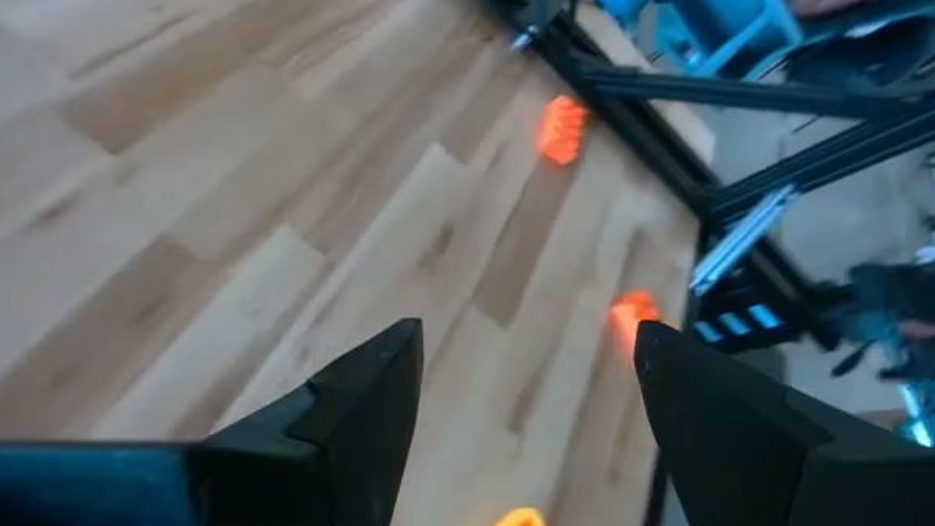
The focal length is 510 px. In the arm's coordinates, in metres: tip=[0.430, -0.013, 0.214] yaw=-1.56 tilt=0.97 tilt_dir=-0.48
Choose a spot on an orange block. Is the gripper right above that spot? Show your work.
Orange block: at (561, 131)
Where the gripper would land: (277, 446)
Gap right in the picture ≈ 0.201 m
Gap up in the picture ≈ 0.298 m
Picture right, in the arm's axes = (cos(yaw), sin(yaw)) = (cos(-1.56), sin(-1.56)) = (0.011, -1.000)
Picture up, in the arm's axes = (-sin(yaw), cos(yaw)) = (1.000, 0.011)
Move = gap right × picture right + gap up × picture up = 0.201 × (0.011, -1.000) + 0.298 × (1.000, 0.011) = (0.300, -0.198) m
Goal = tip + move = (0.430, -0.013) + (0.300, -0.198) = (0.730, -0.211) m
Distance to move = √(0.300² + (-0.198)²) = 0.359 m
Lined up (within 0.02 m)? 0.359 ≥ 0.02, so no
